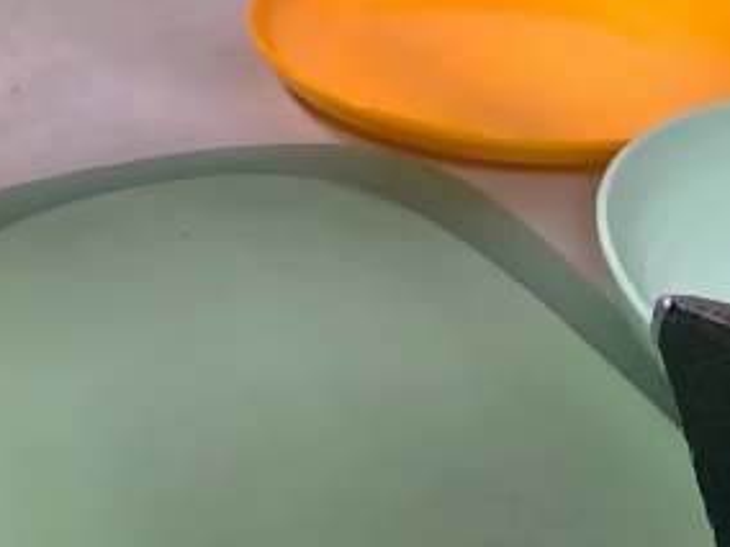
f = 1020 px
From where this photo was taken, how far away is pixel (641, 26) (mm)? 438 mm
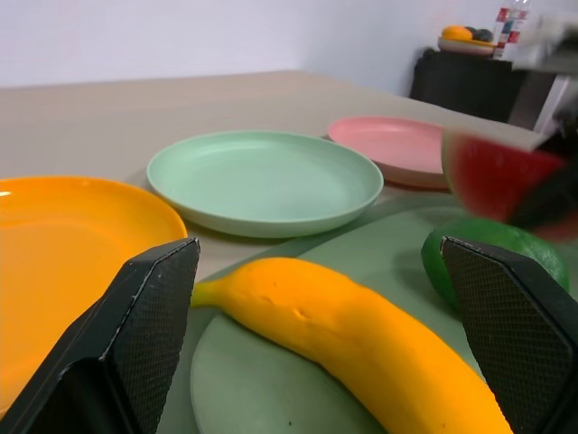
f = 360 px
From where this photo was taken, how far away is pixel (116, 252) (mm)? 227 mm
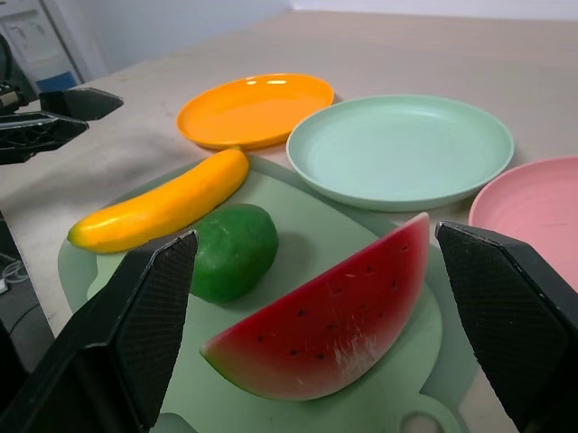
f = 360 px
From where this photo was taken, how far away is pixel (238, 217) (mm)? 226 mm
